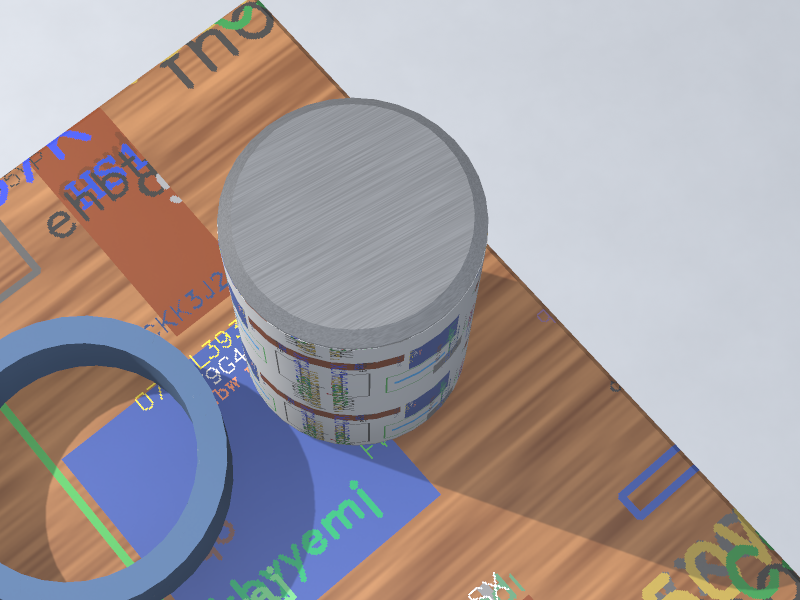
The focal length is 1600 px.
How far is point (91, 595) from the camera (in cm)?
48.3
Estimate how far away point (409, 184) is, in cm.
43.7
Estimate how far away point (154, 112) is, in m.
0.564
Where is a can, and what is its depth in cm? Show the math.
Pixel: (353, 266)
Endpoints: (232, 299), (487, 239)
Apparent size = sqrt((487 - 232)^2 + (299 - 239)^2) = 262 px
Physical size: about 7.2 cm
Distance from the camera = focal length * physical size / apparent size = 1600 * 7.2 / 262 = 44.0 cm
